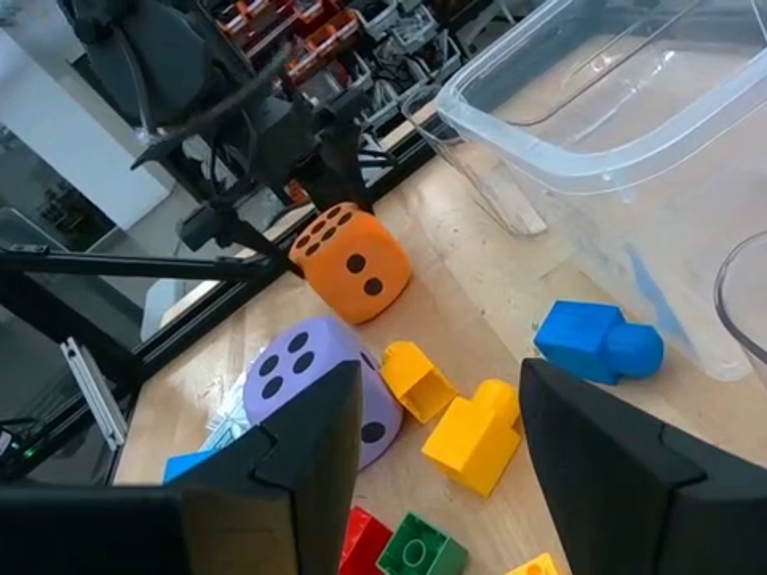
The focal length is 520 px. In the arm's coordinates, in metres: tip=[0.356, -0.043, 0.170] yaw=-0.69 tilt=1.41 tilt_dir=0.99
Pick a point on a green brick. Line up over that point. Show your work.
Green brick: pixel (424, 551)
Spot straight below the gripper: below the image
Error right in the image ≈ -0.092 m
Error up in the image ≈ 0.064 m
Image right, in the arm's axes = (cos(yaw), sin(yaw)) = (cos(-0.69), sin(-0.69)) = (0.771, -0.637)
Image up, in the arm's axes = (-sin(yaw), cos(yaw)) = (0.637, 0.771)
Move = error right × image right + error up × image up = -0.092 × (0.771, -0.637) + 0.064 × (0.637, 0.771) = (-0.030, 0.108) m
Goal = tip + move = (0.356, -0.043) + (-0.030, 0.108) = (0.326, 0.065) m
Length of the move = √((-0.030)² + 0.108²) = 0.112 m
Lined up before the move (within 0.02 m)? 0.112 ≥ 0.02, so no
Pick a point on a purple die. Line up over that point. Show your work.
Purple die: pixel (317, 344)
Spot straight below the gripper: below the image
Error right in the image ≈ -0.120 m
Error up in the image ≈ 0.178 m
Image right, in the arm's axes = (cos(yaw), sin(yaw)) = (cos(-0.69), sin(-0.69)) = (0.771, -0.637)
Image up, in the arm's axes = (-sin(yaw), cos(yaw)) = (0.637, 0.771)
Move = error right × image right + error up × image up = -0.120 × (0.771, -0.637) + 0.178 × (0.637, 0.771) = (0.021, 0.214) m
Goal = tip + move = (0.356, -0.043) + (0.021, 0.214) = (0.377, 0.171) m
Length of the move = √(0.021² + 0.214²) = 0.215 m
Lined up before the move (within 0.02 m)? 0.215 ≥ 0.02, so no
